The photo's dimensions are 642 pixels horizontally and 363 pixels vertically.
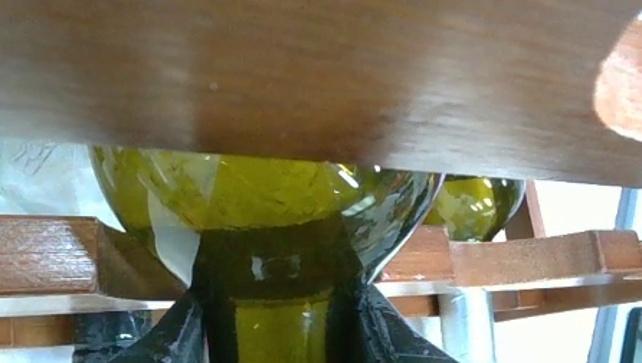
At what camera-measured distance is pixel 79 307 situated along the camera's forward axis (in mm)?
143

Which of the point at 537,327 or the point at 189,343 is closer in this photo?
the point at 189,343

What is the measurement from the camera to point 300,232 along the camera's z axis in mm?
105

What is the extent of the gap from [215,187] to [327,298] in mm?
31

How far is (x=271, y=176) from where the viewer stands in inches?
3.89

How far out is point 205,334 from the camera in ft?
0.376

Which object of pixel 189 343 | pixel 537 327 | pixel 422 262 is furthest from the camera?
pixel 537 327

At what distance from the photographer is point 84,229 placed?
0.387ft

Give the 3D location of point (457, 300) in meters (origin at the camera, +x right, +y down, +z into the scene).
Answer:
(0.070, 0.062, 0.324)

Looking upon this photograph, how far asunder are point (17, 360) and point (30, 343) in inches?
1.16

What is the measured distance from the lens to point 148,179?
0.336 feet

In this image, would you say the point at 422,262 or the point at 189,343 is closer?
the point at 189,343

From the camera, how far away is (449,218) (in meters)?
0.322

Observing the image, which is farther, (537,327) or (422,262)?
(537,327)

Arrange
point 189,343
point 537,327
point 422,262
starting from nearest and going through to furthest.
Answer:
point 189,343 → point 422,262 → point 537,327

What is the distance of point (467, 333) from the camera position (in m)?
0.321

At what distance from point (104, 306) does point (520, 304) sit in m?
0.259

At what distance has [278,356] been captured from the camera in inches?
4.35

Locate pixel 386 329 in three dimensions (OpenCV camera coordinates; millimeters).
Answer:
(11, 26, 110)

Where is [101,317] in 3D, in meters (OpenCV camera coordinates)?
(-0.079, 0.049, 0.216)

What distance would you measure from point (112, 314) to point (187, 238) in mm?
127

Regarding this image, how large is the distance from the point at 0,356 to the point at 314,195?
193 mm
